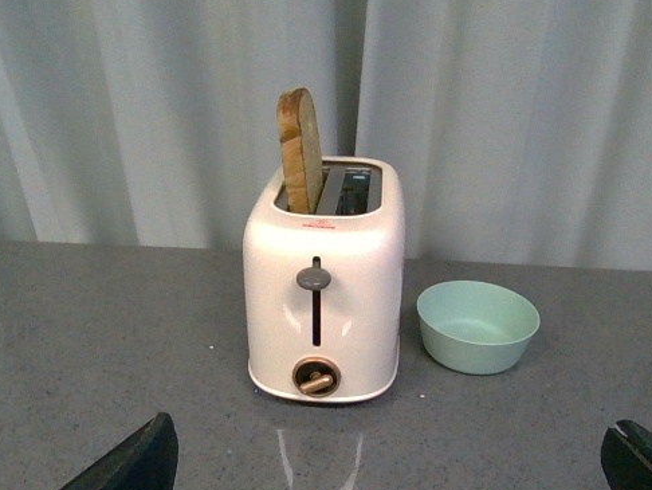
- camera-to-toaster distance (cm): 38
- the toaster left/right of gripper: left
